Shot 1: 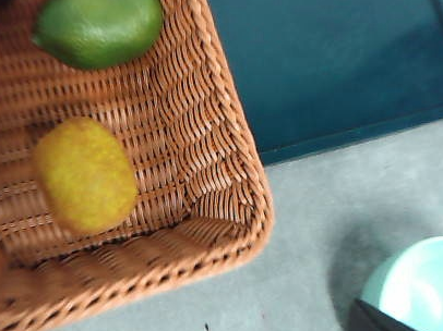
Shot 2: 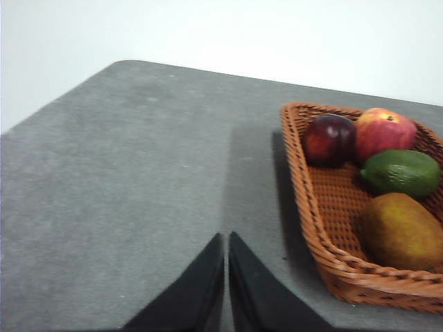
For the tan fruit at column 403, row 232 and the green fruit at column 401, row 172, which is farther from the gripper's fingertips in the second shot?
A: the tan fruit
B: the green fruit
B
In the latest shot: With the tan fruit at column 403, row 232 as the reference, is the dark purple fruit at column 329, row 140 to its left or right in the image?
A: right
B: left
B
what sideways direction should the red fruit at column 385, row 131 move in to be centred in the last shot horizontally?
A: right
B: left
B
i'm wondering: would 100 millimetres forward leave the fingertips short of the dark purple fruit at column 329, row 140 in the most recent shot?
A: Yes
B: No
A
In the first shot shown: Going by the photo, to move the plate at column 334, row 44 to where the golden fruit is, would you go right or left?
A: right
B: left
B
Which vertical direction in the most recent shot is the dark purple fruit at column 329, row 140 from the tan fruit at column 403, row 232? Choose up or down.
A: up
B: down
A
